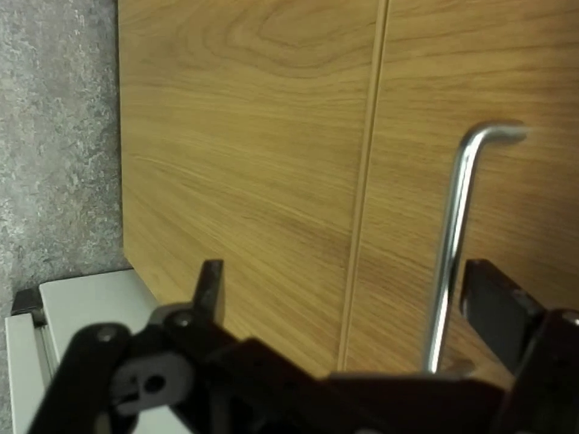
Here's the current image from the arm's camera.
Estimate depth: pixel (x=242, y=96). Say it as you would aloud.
fourteen inches
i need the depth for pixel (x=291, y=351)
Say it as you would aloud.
thirteen inches
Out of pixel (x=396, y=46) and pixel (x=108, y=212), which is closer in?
pixel (x=396, y=46)
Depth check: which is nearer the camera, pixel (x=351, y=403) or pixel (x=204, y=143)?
pixel (x=351, y=403)
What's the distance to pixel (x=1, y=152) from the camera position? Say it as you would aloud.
twenty-seven inches
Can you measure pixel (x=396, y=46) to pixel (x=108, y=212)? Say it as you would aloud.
twenty-seven inches
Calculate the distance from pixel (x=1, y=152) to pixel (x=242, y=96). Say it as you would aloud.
twenty-one inches
